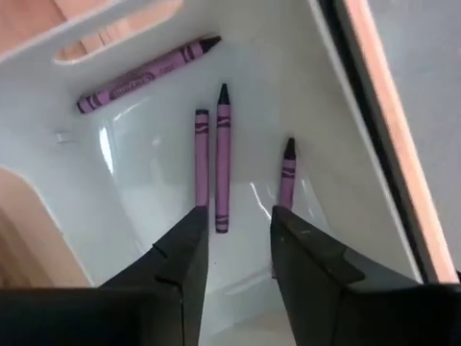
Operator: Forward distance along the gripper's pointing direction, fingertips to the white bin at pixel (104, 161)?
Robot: roughly 8.6 centimetres
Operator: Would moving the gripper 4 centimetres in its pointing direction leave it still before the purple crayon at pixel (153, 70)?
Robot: yep
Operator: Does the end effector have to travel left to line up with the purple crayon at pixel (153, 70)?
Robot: yep
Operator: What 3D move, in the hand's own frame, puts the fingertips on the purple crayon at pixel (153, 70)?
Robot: left by 4.7 centimetres / up by 4.7 centimetres / forward by 9.2 centimetres
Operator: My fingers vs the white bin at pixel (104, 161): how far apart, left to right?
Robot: left by 8.0 centimetres
